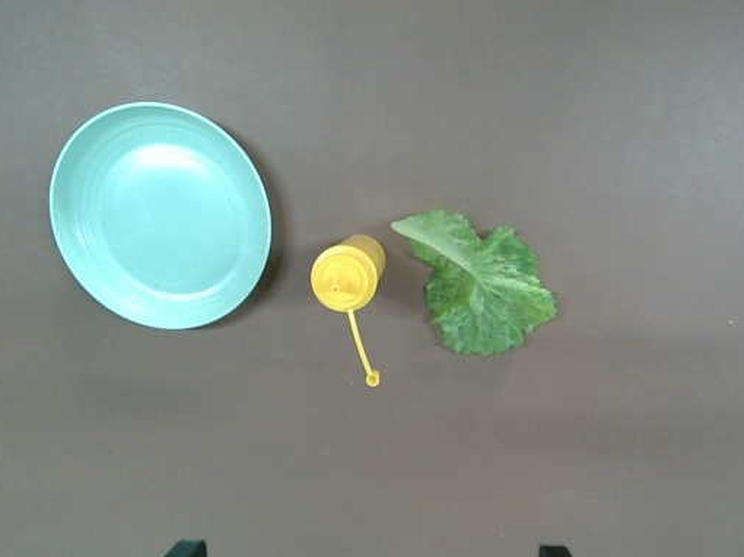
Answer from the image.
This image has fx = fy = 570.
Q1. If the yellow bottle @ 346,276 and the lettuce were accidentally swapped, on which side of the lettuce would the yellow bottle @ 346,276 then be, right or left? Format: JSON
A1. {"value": "right"}

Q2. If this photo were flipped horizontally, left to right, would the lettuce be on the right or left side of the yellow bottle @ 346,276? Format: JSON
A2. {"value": "left"}

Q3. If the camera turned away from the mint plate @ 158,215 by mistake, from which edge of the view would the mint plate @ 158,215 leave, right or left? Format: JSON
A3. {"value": "left"}

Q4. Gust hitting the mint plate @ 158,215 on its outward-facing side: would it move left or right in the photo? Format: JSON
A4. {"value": "right"}

